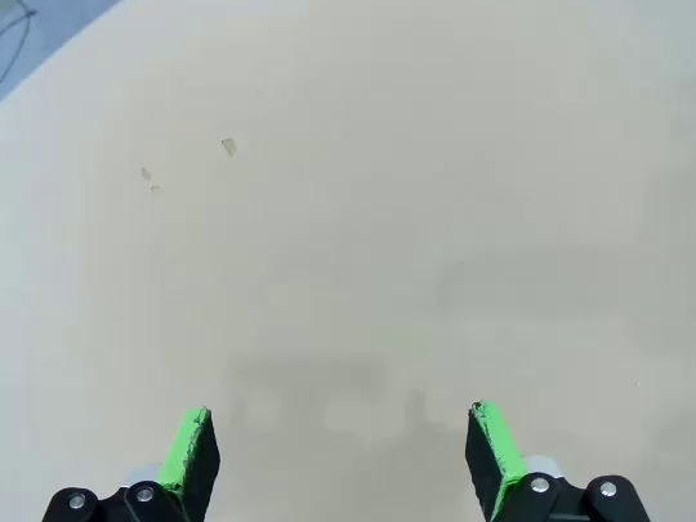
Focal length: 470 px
farther from camera (pixel 161,52 vs pixel 615,358) ... Pixel 161,52.
pixel 246,155 camera distance ... 28 cm.
sensor-to-pixel 373,56 distance ... 28 cm.
estimated depth of pixel 521,200 ... 25 cm.
